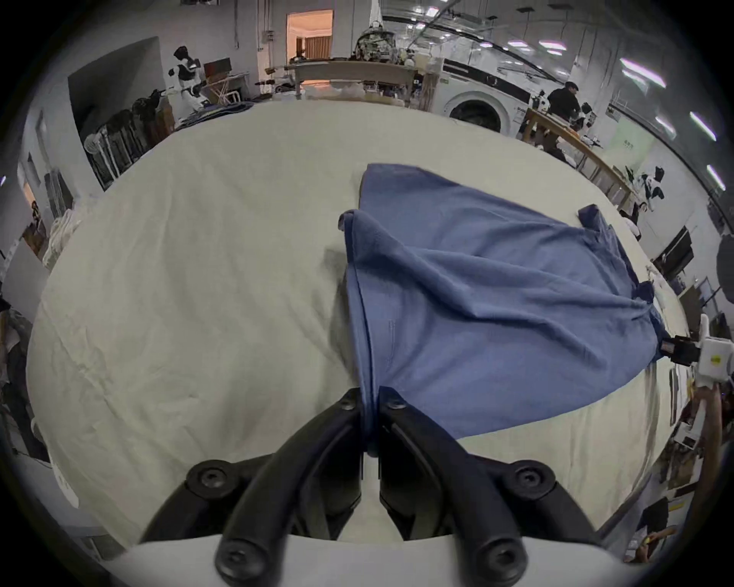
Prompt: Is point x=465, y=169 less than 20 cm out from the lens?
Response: No.

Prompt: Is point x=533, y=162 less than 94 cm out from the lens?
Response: Yes.

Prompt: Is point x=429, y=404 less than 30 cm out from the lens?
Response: Yes.

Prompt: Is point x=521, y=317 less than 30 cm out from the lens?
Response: Yes.

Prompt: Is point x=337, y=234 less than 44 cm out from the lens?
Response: Yes.

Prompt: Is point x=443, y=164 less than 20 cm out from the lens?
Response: No.

